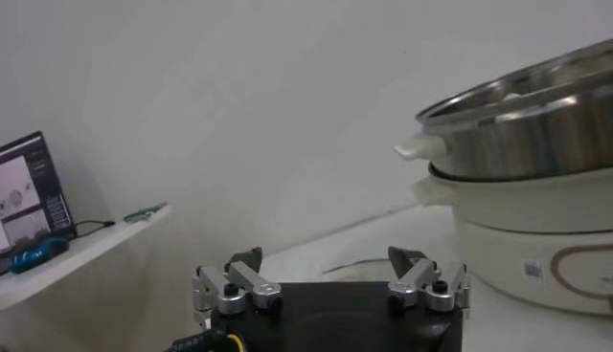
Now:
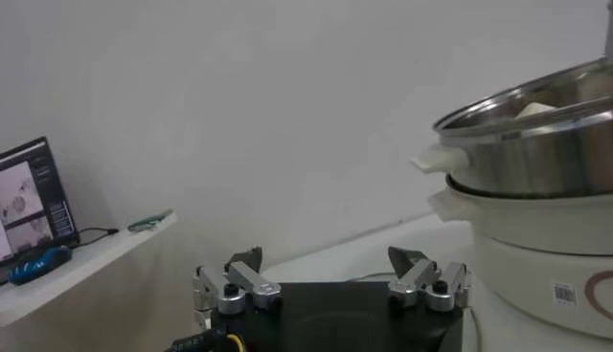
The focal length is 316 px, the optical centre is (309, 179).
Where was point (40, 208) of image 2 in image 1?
[37, 201]
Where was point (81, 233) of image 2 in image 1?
[78, 226]
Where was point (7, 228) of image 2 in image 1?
[4, 221]
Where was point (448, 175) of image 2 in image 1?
[430, 163]
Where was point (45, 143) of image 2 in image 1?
[41, 138]
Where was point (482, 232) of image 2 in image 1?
[461, 216]
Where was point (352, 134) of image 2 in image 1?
[343, 126]
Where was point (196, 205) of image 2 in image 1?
[191, 197]
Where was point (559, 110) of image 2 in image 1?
[529, 96]
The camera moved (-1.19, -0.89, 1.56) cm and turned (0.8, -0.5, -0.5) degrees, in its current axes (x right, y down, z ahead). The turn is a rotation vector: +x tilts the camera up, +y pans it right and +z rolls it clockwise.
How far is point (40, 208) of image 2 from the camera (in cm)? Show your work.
In image 1: (37, 201)
Lens distortion: small
Corrected for the turn = (37, 201) rotated by (-0.8, 0.5, 0.5) degrees = (41, 203)
Shift in y = 203 − 208 = -5 px, too small to triangulate
Estimated depth ≈ 68.4 cm
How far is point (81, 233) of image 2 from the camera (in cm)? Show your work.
In image 1: (78, 226)
Lens distortion: small
Corrected for the turn = (78, 226) rotated by (-0.8, 0.5, 0.5) degrees = (81, 228)
Shift in y = 228 − 233 = -5 px, too small to triangulate
Estimated depth ≈ 74.8 cm
